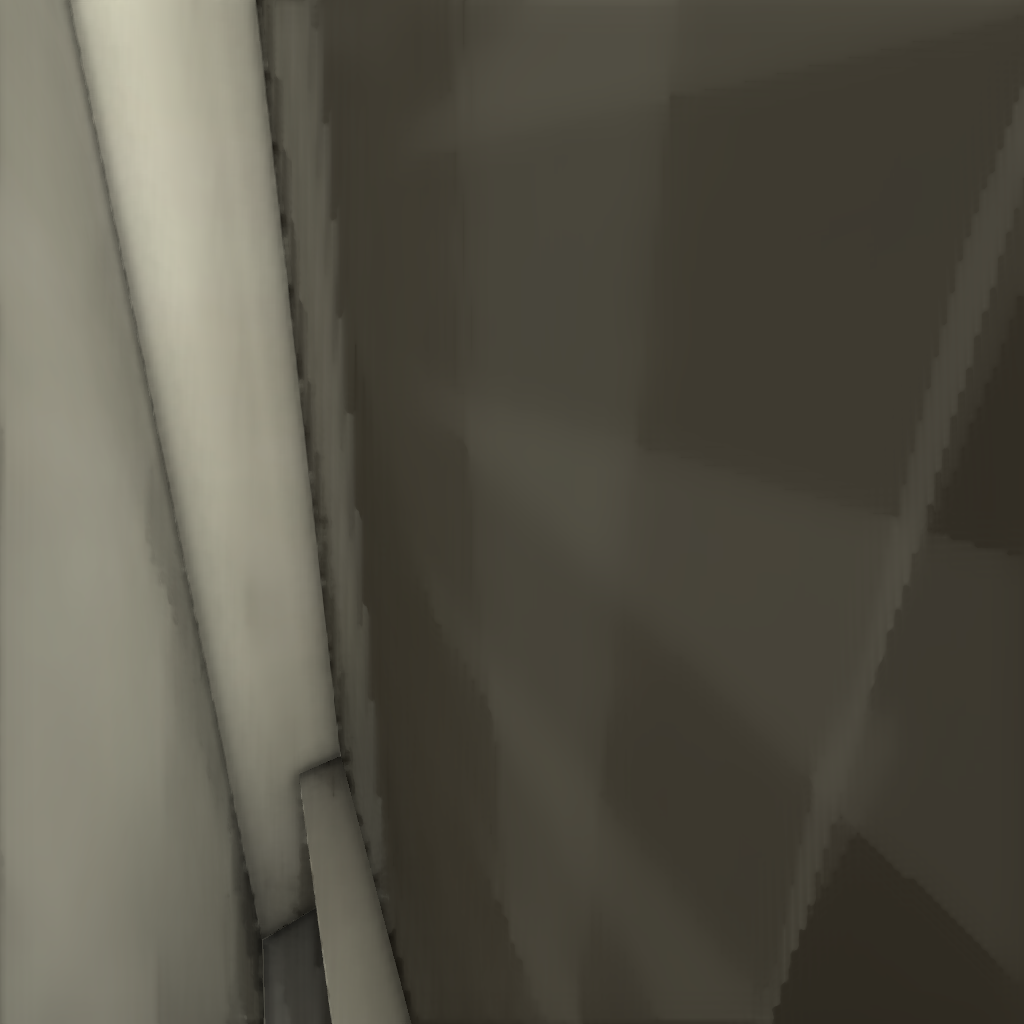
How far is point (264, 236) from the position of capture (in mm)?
424

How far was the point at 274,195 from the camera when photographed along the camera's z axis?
1.381ft

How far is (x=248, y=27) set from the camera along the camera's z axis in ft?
1.25

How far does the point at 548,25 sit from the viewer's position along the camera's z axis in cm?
7.1

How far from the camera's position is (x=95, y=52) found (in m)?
0.34

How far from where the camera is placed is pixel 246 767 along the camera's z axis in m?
0.54

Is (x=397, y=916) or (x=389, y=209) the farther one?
(x=397, y=916)

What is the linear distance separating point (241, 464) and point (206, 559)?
0.12 meters

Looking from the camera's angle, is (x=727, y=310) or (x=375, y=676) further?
(x=375, y=676)

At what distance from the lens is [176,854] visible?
285mm

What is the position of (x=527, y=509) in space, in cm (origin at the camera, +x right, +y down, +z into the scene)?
(0.4, -0.1, 9.6)

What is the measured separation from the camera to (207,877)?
0.36m

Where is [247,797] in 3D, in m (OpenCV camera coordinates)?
(-0.376, 0.406, 0.547)

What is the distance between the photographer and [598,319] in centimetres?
7.0

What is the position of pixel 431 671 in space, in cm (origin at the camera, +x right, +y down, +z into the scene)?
(-3.7, 7.3, 17.5)

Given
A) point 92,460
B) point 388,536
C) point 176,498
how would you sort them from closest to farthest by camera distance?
point 388,536 < point 92,460 < point 176,498

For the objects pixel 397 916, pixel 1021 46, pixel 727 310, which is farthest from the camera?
pixel 397 916

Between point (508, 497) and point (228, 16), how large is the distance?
0.61 meters

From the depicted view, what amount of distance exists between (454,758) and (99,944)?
0.603ft

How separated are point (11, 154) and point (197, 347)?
23.4 cm

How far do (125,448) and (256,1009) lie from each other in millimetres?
711

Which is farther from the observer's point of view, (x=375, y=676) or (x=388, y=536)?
(x=375, y=676)

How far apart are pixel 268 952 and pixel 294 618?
54.3cm
